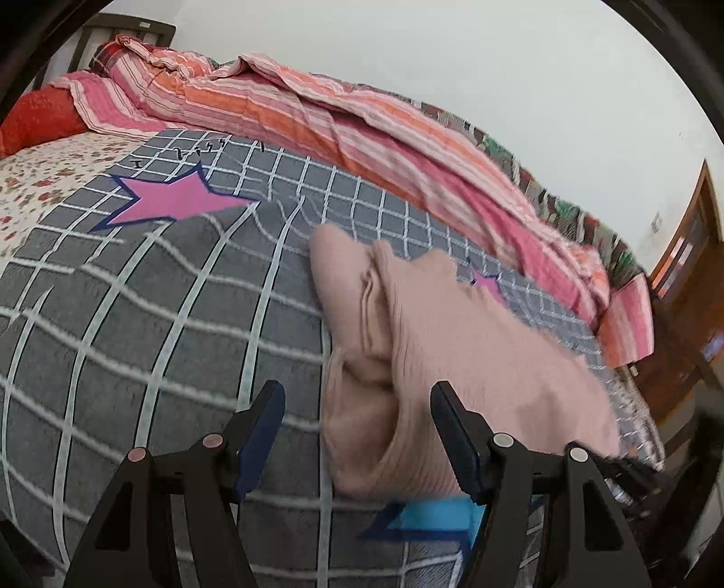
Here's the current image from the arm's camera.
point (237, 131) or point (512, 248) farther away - point (512, 248)
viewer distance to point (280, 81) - 35.6 cm
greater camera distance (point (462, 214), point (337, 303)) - point (462, 214)
